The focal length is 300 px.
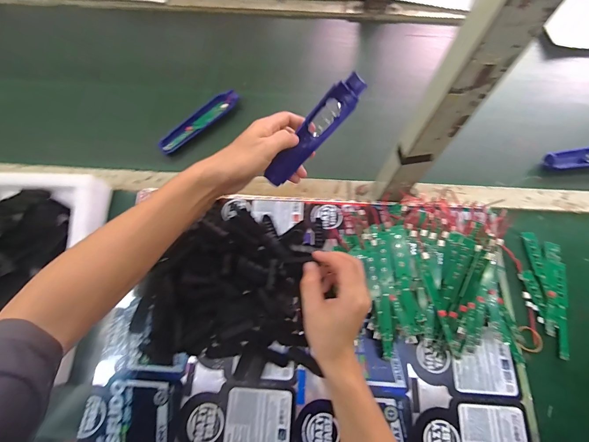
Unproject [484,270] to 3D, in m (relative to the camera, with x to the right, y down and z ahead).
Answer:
(0.264, 0.069, 0.422)

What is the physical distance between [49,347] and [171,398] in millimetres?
180

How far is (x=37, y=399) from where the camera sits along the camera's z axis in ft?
0.827

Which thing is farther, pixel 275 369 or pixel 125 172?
pixel 125 172

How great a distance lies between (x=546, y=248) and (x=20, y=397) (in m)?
0.669

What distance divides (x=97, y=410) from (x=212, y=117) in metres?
0.475

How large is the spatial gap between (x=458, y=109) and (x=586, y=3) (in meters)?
0.746

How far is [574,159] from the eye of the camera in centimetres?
54.0

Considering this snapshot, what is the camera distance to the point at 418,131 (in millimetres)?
340

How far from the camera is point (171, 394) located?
0.393 meters

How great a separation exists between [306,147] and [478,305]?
31.1cm

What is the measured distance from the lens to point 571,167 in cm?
53.5

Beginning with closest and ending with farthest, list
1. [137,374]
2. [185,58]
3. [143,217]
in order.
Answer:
[143,217]
[137,374]
[185,58]

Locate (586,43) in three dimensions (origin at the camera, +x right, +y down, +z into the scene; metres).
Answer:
(0.615, -0.373, 0.641)

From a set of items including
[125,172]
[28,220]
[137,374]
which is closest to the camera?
[137,374]

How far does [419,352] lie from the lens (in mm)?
412

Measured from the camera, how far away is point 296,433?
0.377 meters

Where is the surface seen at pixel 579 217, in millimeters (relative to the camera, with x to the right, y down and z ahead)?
(473, -5, 506)

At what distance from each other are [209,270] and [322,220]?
0.608ft

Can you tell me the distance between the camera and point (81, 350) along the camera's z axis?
1.395ft

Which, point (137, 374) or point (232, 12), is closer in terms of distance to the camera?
point (137, 374)

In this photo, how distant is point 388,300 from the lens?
1.314 ft

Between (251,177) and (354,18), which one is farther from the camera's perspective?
(354,18)
